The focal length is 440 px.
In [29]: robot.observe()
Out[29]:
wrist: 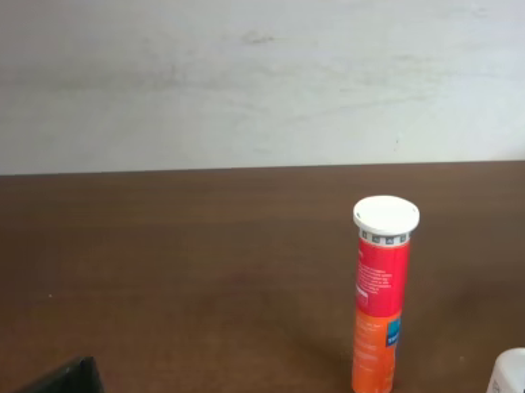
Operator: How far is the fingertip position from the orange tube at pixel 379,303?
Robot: 16.0 centimetres
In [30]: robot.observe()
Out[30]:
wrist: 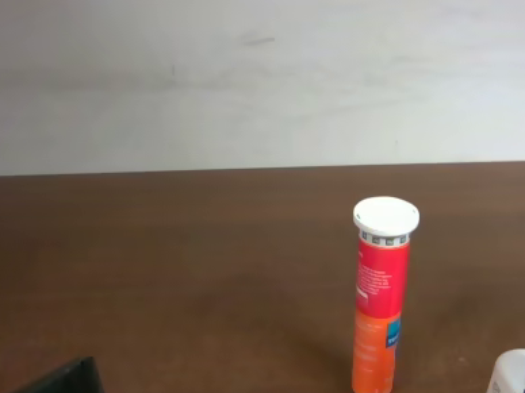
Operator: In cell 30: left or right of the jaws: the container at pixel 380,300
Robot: right
